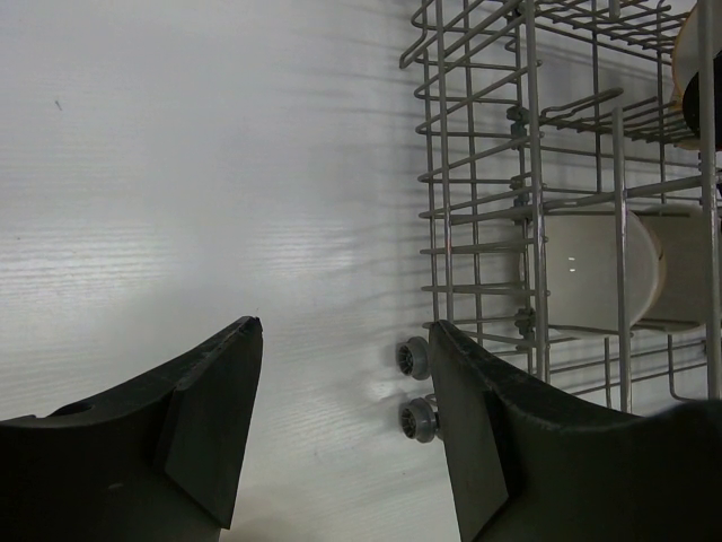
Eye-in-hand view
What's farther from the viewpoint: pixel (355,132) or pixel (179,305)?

pixel (355,132)

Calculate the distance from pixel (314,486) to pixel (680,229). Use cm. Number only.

37.7

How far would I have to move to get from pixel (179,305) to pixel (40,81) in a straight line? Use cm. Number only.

16.5

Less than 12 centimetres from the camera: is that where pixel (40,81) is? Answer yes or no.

no

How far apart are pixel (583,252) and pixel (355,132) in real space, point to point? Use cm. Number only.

21.7

